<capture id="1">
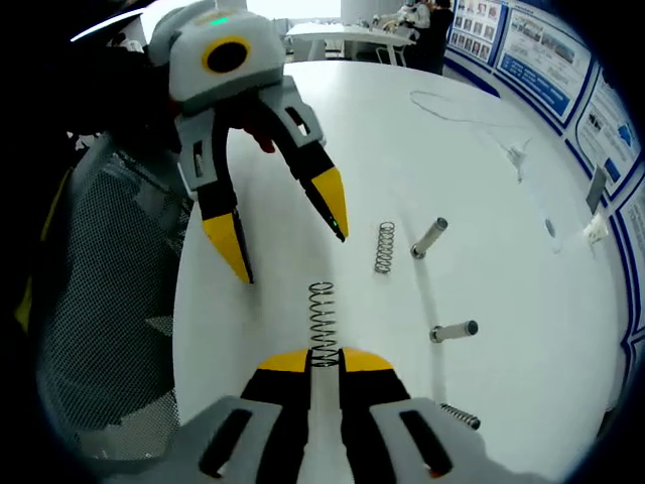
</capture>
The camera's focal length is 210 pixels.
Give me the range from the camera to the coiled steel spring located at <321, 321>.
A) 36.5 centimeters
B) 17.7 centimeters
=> B
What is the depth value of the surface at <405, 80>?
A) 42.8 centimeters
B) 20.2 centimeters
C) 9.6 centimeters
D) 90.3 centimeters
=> A
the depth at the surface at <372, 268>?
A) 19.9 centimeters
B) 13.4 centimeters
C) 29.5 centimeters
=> A
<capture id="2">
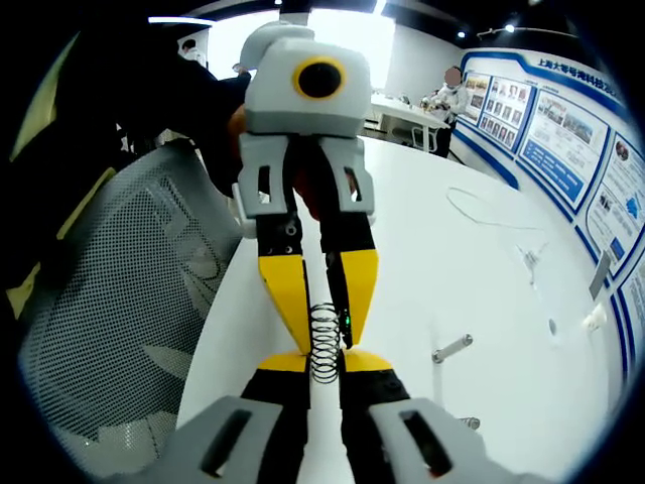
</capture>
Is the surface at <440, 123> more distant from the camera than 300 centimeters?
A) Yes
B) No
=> B
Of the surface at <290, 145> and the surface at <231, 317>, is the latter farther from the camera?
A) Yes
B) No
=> A
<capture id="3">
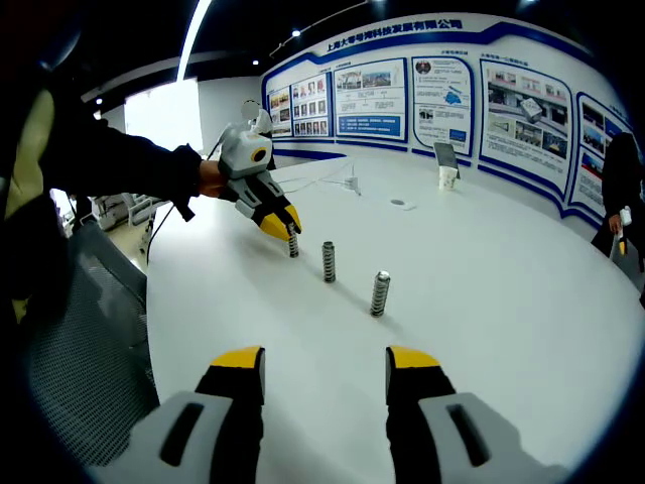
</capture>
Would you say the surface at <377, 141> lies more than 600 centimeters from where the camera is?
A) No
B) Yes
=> A
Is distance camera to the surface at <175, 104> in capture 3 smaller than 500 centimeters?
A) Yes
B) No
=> A
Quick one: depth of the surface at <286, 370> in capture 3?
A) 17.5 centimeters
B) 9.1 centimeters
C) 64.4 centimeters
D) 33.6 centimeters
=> A
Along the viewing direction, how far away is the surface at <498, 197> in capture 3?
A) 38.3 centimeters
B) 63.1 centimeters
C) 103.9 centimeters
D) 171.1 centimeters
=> B
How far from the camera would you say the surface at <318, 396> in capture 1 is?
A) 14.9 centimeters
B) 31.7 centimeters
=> A
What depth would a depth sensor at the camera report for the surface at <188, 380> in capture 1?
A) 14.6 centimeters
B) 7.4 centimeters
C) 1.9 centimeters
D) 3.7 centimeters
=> A
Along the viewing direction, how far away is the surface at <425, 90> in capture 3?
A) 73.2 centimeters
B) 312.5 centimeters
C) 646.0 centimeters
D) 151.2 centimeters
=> D
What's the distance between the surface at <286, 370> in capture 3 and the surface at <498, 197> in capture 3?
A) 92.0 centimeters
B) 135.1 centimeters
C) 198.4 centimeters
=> A
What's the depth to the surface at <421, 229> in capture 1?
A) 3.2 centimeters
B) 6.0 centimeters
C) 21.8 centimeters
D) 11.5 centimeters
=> C
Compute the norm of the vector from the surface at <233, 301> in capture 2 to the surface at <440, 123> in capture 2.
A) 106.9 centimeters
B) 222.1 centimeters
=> B
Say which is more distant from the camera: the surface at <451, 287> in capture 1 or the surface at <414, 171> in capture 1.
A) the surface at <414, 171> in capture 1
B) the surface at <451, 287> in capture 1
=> A
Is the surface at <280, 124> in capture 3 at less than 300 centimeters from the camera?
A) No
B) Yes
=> A
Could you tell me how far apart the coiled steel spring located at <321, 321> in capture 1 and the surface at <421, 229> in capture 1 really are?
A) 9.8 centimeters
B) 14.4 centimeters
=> B
